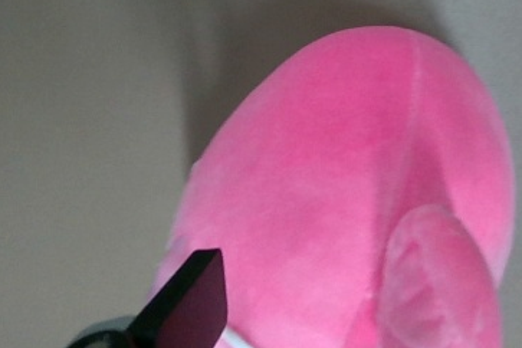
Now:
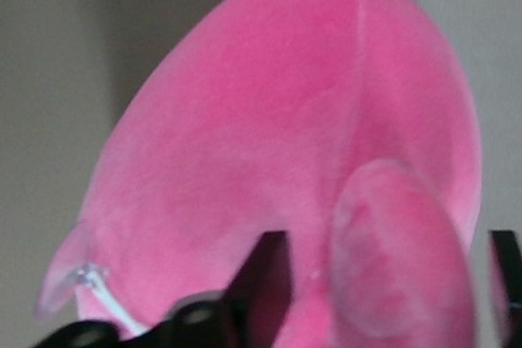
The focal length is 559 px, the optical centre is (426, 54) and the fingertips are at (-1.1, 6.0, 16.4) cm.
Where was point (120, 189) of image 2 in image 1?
[210, 210]
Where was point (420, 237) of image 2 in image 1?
[460, 274]
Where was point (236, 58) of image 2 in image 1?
[311, 106]
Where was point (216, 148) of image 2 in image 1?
[292, 183]
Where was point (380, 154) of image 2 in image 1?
[428, 198]
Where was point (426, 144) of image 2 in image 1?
[467, 189]
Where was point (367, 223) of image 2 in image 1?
[416, 258]
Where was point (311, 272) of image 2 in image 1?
[365, 294]
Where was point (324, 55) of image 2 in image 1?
[384, 108]
